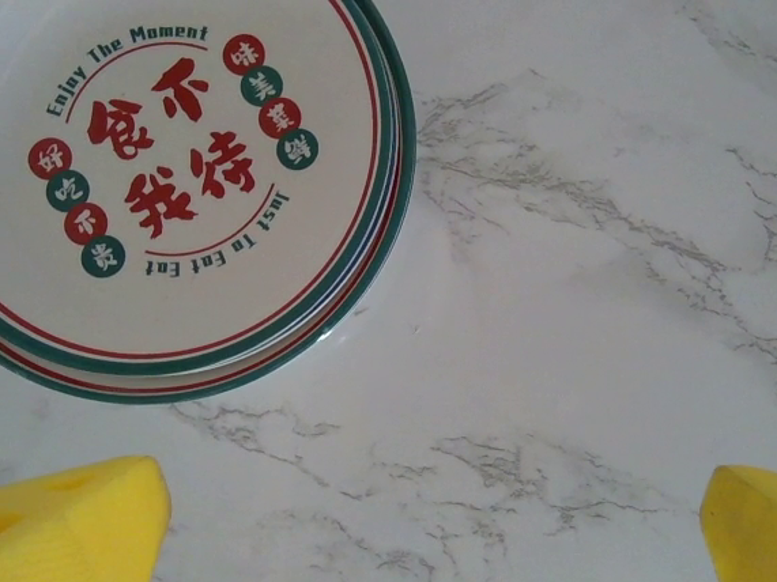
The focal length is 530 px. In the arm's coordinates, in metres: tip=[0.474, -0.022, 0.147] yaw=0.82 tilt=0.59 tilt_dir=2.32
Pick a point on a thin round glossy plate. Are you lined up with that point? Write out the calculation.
Thin round glossy plate: pixel (197, 162)
Where the gripper would land: (422, 415)
Error right in the image ≈ -0.089 m
Error up in the image ≈ 0.100 m
Image right, in the arm's axes = (cos(yaw), sin(yaw)) = (cos(0.82), sin(0.82)) = (0.682, 0.731)
Image up, in the arm's axes = (-sin(yaw), cos(yaw)) = (-0.731, 0.682)
Move = error right · image right + error up · image up = -0.089 · (0.682, 0.731) + 0.100 · (-0.731, 0.682) = (-0.134, 0.003) m
New position = tip + move = (0.474, -0.022) + (-0.134, 0.003) = (0.340, -0.019) m
Distance to move = √((-0.134)² + 0.003²) = 0.134 m
Lined up (within 0.02 m)? 0.134 ≥ 0.02, so no
